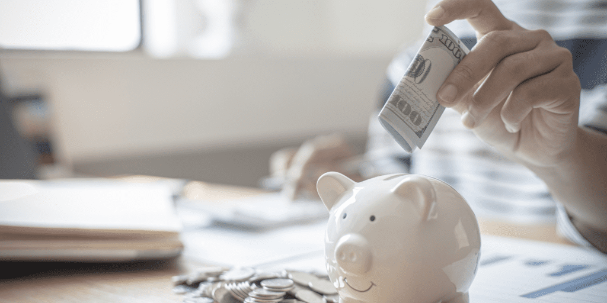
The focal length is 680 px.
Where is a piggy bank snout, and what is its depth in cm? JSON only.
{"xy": [354, 254], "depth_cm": 33.3}
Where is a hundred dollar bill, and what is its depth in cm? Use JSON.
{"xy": [422, 90], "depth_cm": 37.2}
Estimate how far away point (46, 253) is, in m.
0.460
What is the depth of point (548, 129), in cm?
46.8
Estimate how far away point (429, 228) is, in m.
0.335
